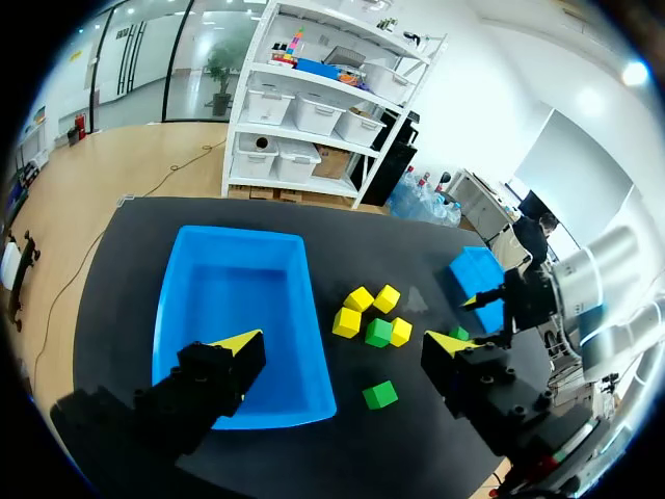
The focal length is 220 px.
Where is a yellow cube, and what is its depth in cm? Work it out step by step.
Position in the image: (347, 319)
Edge pixels: (334, 318), (360, 327)
Apparent size = √((360 − 334)² + (327 − 318)²) = 28 px
Real size ≈ 3.7 cm
Depth = focal length × real size ÷ apparent size = 220 × 3.7 ÷ 28 = 29.1 cm
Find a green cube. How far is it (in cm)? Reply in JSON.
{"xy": [379, 395], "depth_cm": 22.7}
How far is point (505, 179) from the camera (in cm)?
265.0
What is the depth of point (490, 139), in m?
2.07
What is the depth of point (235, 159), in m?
1.36
